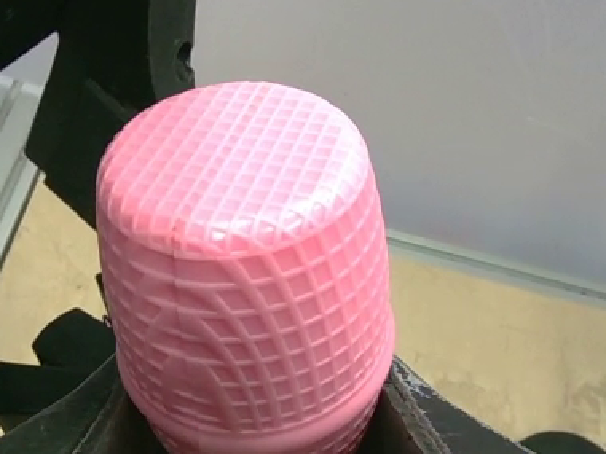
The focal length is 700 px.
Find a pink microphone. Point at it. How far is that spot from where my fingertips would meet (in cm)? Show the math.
Where the fingertips would meet: pixel (259, 395), depth ≈ 14.8 cm
Pink microphone: pixel (238, 206), depth ≈ 8.1 cm
Ahead = object depth - fingertip depth = 8.1 - 14.8 = -6.7 cm
Right of the fingertips ≈ -0.2 cm
Down from the fingertips ≈ -3.4 cm
Straight-line distance = √(ahead² + right² + down²) = √((-6.7)² + (-0.2)² + (-3.4)²) = 7.5 cm
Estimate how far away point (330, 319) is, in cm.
8.7
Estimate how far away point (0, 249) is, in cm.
51.4
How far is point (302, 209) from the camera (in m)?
0.080
